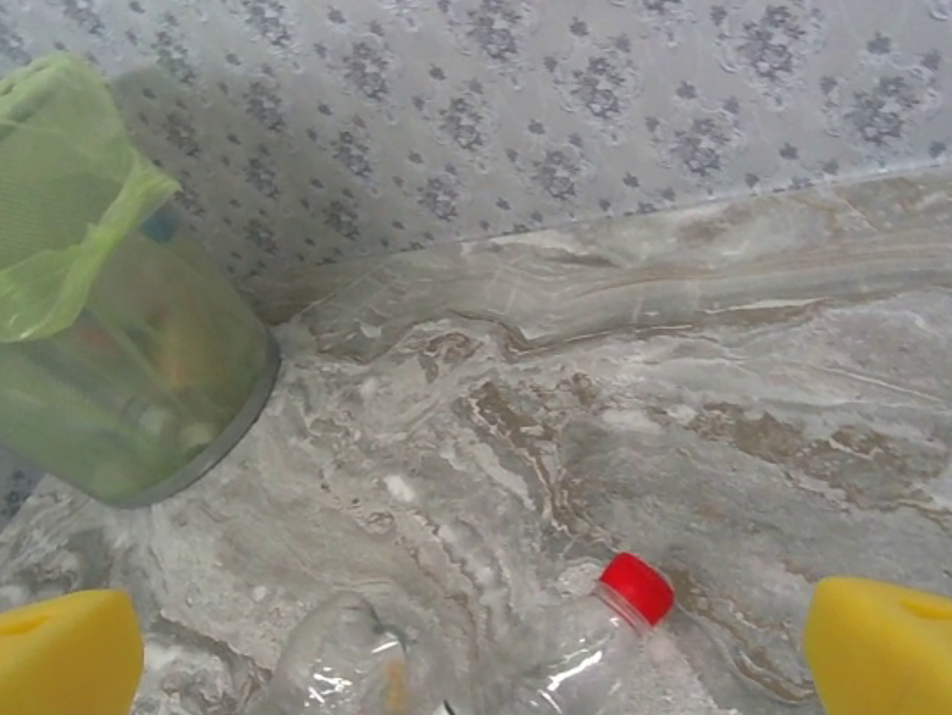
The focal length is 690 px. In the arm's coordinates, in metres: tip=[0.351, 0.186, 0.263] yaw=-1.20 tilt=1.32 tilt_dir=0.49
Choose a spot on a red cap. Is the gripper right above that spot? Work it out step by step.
Red cap: at (627, 575)
Spot straight below the gripper: below the image
Error right in the image ~ -0.015 m
Error up in the image ~ 0.115 m
Image right, in the arm's axes = (cos(yaw), sin(yaw)) = (cos(-1.20), sin(-1.20)) = (0.362, -0.932)
Image up, in the arm's axes = (-sin(yaw), cos(yaw)) = (0.932, 0.362)
Move = error right * image right + error up * image up = -0.015 * (0.362, -0.932) + 0.115 * (0.932, 0.362) = (0.102, 0.056) m
New position = tip + move = (0.351, 0.186) + (0.102, 0.056) = (0.453, 0.242) m
Length of the move = sqrt(0.102**2 + 0.056**2) = 0.116 m
Lined up (within 0.02 m)? 0.116 >= 0.02, so no
